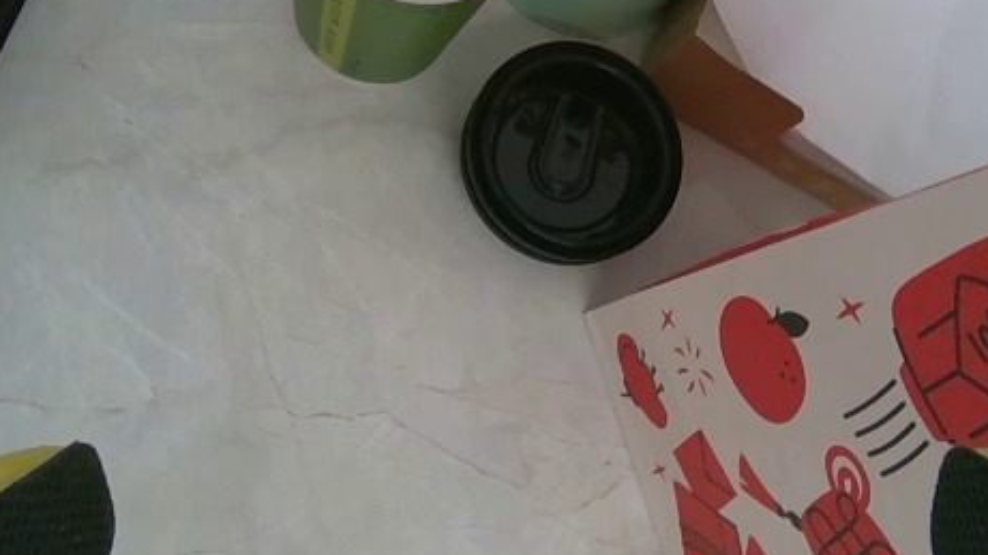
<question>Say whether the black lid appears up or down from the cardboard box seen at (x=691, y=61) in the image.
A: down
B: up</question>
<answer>A</answer>
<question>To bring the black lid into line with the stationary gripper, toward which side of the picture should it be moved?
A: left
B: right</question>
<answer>A</answer>
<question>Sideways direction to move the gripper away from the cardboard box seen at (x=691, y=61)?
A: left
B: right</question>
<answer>A</answer>
